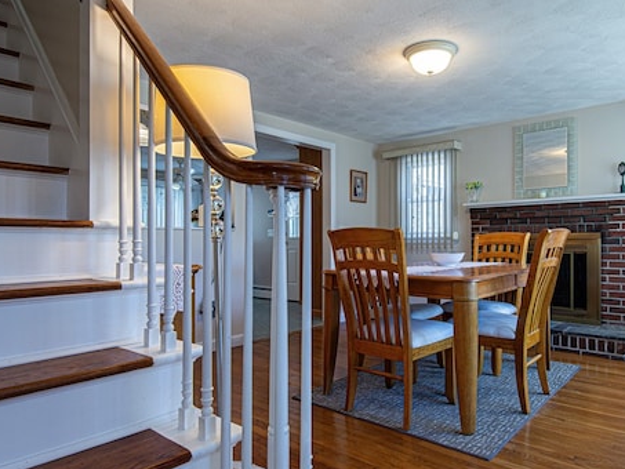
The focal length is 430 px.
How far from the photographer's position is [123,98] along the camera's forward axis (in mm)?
1620

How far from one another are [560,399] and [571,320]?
1868 millimetres

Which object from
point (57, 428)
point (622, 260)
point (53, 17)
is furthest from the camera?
point (622, 260)

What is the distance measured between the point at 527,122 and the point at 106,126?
4.15m

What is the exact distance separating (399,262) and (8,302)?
1461mm

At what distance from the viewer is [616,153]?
3.82 m

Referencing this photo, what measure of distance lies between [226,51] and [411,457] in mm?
2745

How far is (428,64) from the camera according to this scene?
9.33ft

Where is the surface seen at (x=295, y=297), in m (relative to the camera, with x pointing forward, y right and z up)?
(6.71, -0.23, -0.97)

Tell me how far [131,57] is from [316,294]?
446cm

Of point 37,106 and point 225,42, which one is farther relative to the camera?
point 225,42

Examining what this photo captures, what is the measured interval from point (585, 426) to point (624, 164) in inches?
110

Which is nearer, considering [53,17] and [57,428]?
[57,428]

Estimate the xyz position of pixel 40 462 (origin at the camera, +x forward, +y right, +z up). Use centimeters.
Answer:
(109, -64, -54)

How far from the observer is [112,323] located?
1415 millimetres

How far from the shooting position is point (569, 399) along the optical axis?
2406mm

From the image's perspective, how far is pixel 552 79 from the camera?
10.9 ft

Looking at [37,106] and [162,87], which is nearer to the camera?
[162,87]

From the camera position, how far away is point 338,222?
519 cm

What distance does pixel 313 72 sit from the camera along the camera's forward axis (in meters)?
3.37

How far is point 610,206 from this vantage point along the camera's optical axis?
3756mm

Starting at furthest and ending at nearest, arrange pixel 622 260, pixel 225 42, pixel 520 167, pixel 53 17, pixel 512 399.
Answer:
pixel 520 167, pixel 622 260, pixel 225 42, pixel 512 399, pixel 53 17

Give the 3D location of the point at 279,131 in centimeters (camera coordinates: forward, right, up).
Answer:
(460, -33, 107)
